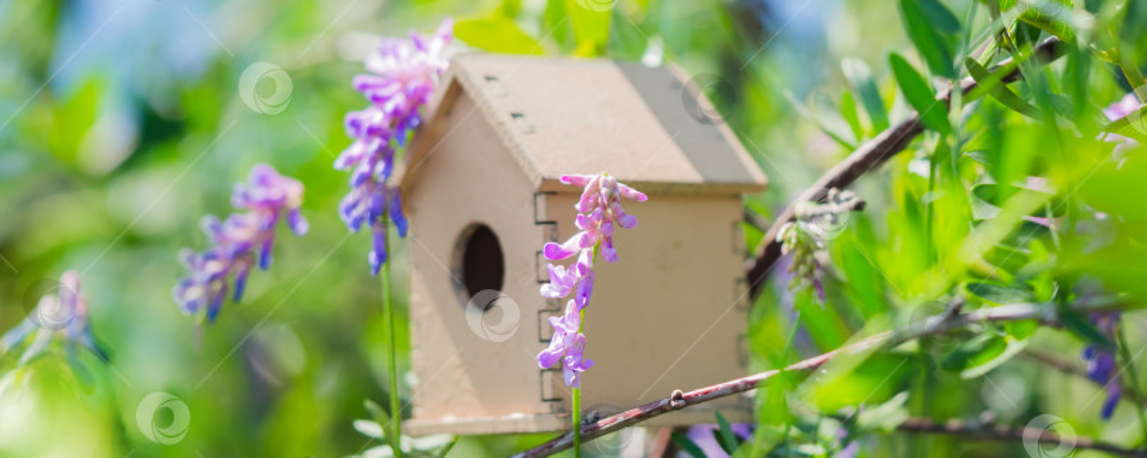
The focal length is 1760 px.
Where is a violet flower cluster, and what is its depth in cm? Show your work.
Pixel: (388, 129)
Edges: (371, 271), (414, 36)
Span in pixels = √((414 - 371)² + (271 - 36)²) = 239 px
Real span ≈ 5.9 cm
Distance = focal length × real span / span in pixels = 1760 × 5.9 / 239 = 43.4 cm
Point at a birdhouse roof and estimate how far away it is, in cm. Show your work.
Pixel: (601, 122)
Edges: (439, 85), (762, 173)
Span in pixels = √((762 - 439)² + (173 - 85)²) = 335 px
Real span ≈ 8.4 cm
Distance = focal length × real span / span in pixels = 1760 × 8.4 / 335 = 44.1 cm
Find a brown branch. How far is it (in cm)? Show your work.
Pixel: (874, 160)
Edges: (746, 265), (1055, 38)
Span in pixels = √((1055 - 746)² + (265 - 38)²) = 383 px
Real span ≈ 9.3 cm
Distance = focal length × real span / span in pixels = 1760 × 9.3 / 383 = 42.7 cm
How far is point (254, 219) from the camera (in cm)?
47.0
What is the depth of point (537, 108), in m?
0.437
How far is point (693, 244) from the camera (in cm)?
43.9
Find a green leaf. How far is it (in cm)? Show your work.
Pixel: (496, 36)
Edges: (455, 26), (544, 50)
Span in pixels = √((544 - 455)² + (50 - 26)²) = 92 px
Real span ≈ 2.6 cm
Distance = focal length × real span / span in pixels = 1760 × 2.6 / 92 = 49.7 cm
